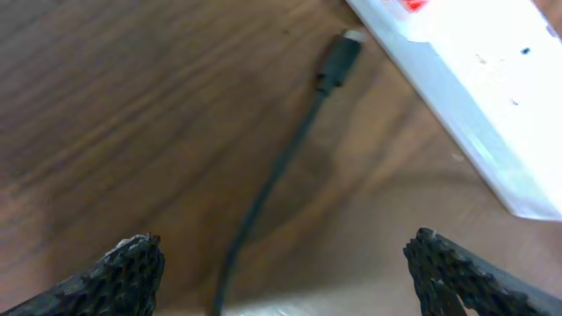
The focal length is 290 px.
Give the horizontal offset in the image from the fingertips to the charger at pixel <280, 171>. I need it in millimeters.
1 millimeter to the right.

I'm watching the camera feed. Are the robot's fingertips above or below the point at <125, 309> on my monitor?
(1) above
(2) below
1

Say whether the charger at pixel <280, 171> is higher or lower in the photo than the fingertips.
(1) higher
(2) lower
1

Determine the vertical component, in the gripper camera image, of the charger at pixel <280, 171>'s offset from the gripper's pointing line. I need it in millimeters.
16 millimeters up.

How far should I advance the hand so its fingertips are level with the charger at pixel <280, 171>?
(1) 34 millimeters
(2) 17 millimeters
1

